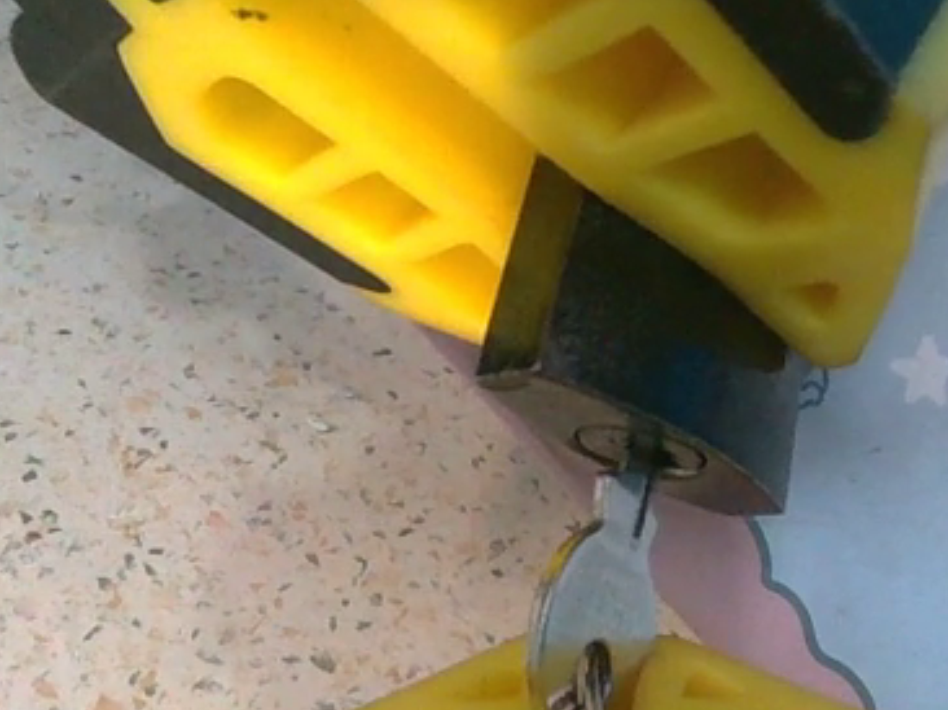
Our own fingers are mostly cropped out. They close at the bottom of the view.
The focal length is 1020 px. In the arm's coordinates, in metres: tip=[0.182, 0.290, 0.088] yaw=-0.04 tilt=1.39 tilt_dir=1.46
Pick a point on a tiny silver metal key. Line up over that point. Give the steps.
Tiny silver metal key: pixel (602, 576)
Where the gripper would land: (601, 690)
Error right in the image ≈ -0.005 m
Error up in the image ≈ 0.002 m
Image right, in the arm's axes = (cos(yaw), sin(yaw)) = (cos(-0.04), sin(-0.04)) = (0.999, -0.040)
Image up, in the arm's axes = (-sin(yaw), cos(yaw)) = (0.040, 0.999)
Move = error right × image right + error up × image up = -0.005 × (0.999, -0.040) + 0.002 × (0.040, 0.999) = (-0.005, 0.002) m
Goal = tip + move = (0.182, 0.290) + (-0.005, 0.002) = (0.177, 0.292) m
Distance to move = √((-0.005)² + 0.002²) = 0.005 m
Already lined up (within 0.02 m)? 0.005 < 0.02, so yes
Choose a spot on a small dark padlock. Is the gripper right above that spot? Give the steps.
Small dark padlock: pixel (635, 366)
Where the gripper would land: (601, 690)
Error right in the image ≈ -0.008 m (measured parallel to the ground, though from here the point appears right of the landing spot)
Error up in the image ≈ 0.007 m
Image right, in the arm's axes = (cos(yaw), sin(yaw)) = (cos(-0.04), sin(-0.04)) = (0.999, -0.040)
Image up, in the arm's axes = (-sin(yaw), cos(yaw)) = (0.040, 0.999)
Move = error right × image right + error up × image up = -0.008 × (0.999, -0.040) + 0.007 × (0.040, 0.999) = (-0.008, 0.007) m
Goal = tip + move = (0.182, 0.290) + (-0.008, 0.007) = (0.174, 0.297) m
Distance to move = √((-0.008)² + 0.007²) = 0.011 m
Lined up (within 0.02 m)? 0.011 < 0.02, so yes
